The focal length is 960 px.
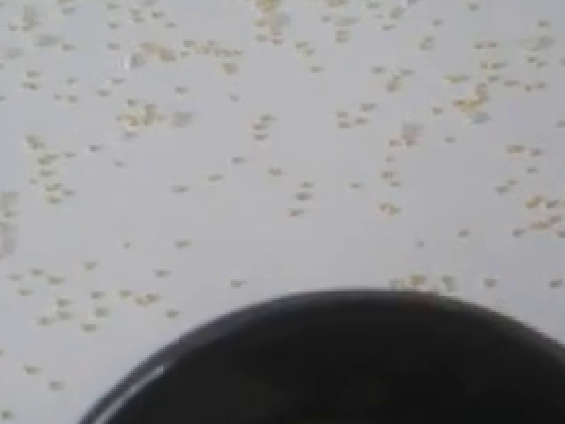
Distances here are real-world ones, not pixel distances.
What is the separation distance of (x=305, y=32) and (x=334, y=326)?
0.117 m

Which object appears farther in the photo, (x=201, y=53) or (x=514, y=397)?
(x=201, y=53)

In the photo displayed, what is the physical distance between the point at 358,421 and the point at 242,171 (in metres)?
0.087

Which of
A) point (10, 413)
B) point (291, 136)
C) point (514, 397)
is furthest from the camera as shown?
point (291, 136)

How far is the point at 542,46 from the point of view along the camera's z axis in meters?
0.204

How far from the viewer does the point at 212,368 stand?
0.106 meters

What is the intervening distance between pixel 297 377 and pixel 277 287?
0.072m

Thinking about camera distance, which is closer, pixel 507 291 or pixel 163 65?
pixel 507 291

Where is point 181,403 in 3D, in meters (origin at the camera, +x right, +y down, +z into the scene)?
(-0.011, 0.021, 0.108)

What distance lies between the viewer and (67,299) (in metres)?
0.187

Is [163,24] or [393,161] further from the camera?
[163,24]

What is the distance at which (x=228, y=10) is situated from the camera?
0.705 ft

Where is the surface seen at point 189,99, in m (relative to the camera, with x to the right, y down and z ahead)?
(-0.020, -0.024, 0.205)

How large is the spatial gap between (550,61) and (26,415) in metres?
0.126

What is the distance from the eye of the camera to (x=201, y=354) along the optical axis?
104mm

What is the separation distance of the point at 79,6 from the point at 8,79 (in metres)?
0.023

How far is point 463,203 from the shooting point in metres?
0.188

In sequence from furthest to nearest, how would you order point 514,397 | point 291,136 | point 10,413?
1. point 291,136
2. point 10,413
3. point 514,397

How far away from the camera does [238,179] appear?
196 mm

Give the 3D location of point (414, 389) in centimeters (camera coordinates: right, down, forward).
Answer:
(1.6, 2.1, 11.2)

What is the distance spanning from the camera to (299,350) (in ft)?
0.356

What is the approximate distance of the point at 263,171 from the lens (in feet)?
0.643
